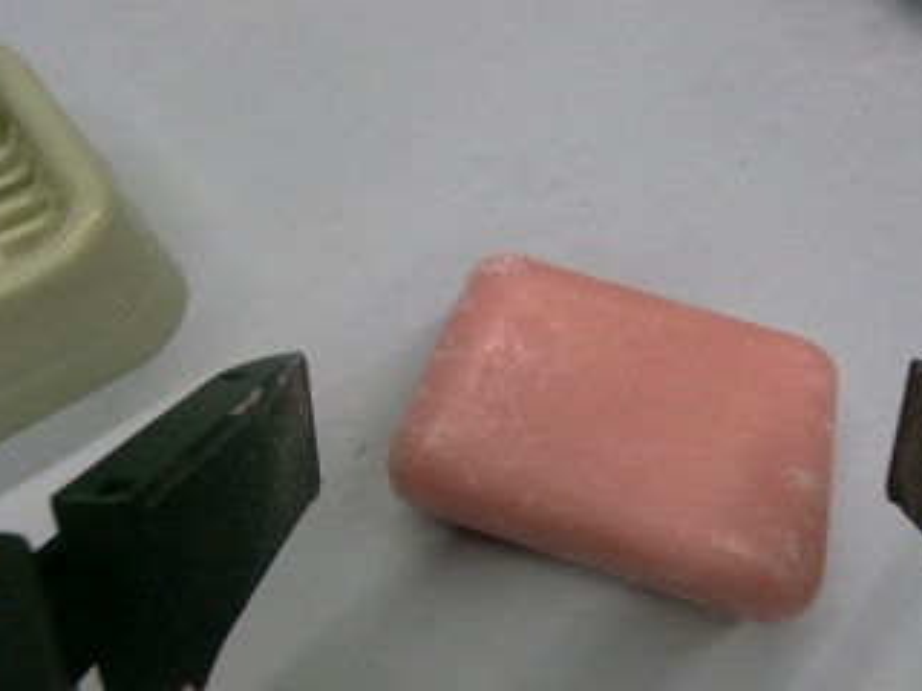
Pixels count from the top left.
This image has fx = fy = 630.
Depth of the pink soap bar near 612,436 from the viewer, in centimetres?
10.8

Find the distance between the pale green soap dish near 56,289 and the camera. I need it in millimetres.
116

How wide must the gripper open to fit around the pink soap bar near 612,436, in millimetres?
52

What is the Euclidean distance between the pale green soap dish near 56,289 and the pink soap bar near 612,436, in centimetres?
10.7

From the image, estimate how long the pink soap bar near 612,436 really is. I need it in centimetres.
7.4

